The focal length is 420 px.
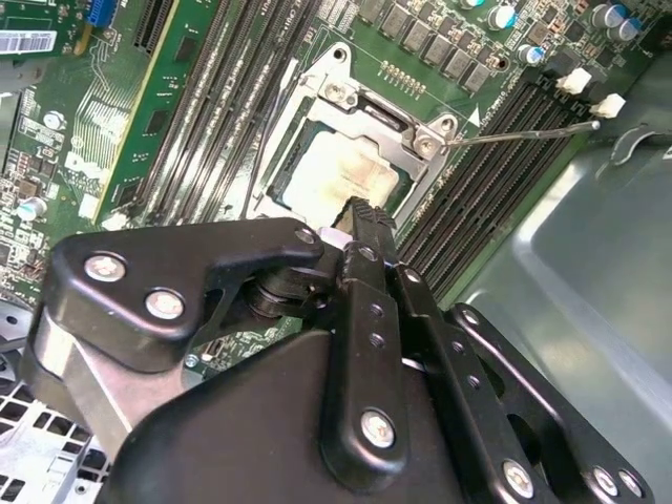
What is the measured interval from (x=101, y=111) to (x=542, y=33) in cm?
18.6

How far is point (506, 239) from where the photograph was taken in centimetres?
21.5

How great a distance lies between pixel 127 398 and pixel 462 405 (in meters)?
0.057

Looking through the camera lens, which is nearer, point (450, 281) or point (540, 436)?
point (540, 436)

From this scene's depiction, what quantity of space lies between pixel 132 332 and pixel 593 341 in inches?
6.06

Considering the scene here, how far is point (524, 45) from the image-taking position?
172 mm

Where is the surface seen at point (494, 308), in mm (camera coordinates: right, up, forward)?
(79, -29, 204)

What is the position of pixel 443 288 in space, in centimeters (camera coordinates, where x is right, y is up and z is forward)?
(5.9, -2.1, 22.4)

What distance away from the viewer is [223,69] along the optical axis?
0.168 m

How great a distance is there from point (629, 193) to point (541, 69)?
61mm

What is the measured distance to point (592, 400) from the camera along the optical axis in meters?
0.141

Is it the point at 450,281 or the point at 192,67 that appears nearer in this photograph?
the point at 192,67

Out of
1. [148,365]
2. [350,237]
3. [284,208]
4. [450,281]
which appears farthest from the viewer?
[450,281]

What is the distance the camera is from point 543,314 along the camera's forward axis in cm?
17.6

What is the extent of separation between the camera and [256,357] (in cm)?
7.4

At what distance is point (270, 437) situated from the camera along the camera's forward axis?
6.0 centimetres

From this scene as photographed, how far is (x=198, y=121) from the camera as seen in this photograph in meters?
0.177
